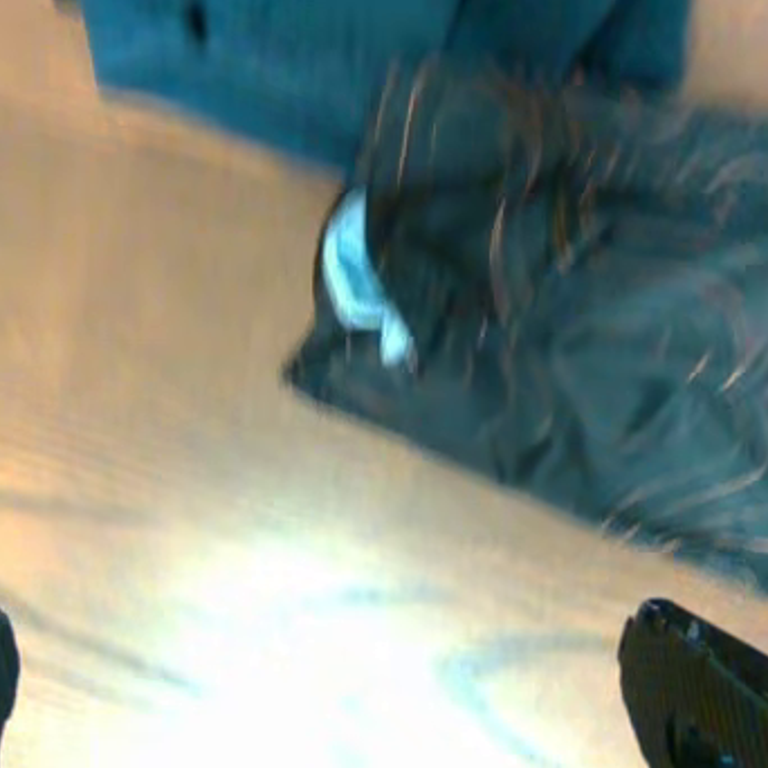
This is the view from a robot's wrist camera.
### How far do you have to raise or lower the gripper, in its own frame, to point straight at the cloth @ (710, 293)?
38 mm down

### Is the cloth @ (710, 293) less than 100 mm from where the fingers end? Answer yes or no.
no

